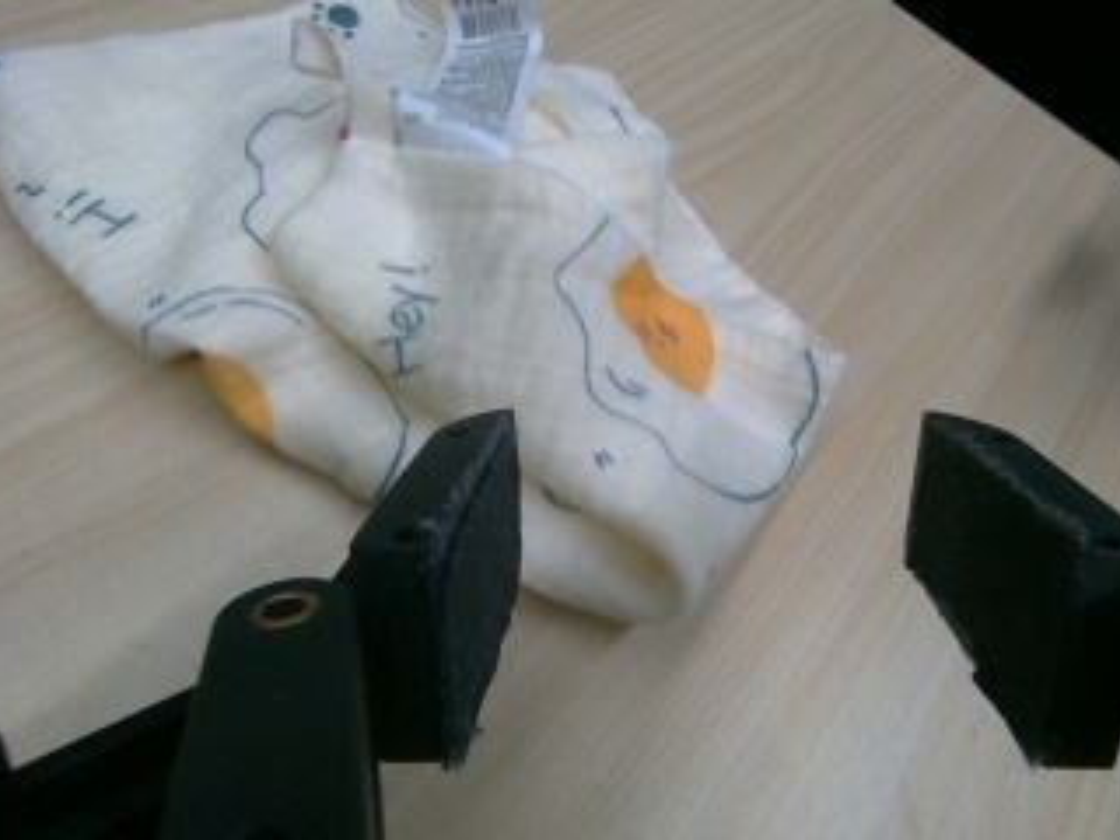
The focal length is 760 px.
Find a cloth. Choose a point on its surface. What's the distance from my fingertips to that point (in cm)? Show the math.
Where the fingertips would meet: at (715, 470), depth ~ 11.4 cm
Cloth: at (400, 288), depth ~ 16.9 cm
Ahead = object depth - fingertip depth = 16.9 - 11.4 = 5.5 cm
Right of the fingertips ~ -6.5 cm
Down from the fingertips ~ -3.7 cm
Total distance = sqrt(ahead**2 + right**2 + down**2) = sqrt(5.5**2 + (-6.5)**2 + (-3.7)**2) = 9.3 cm
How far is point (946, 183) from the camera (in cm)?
30.6
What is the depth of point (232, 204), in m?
0.178
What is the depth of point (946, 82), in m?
0.349
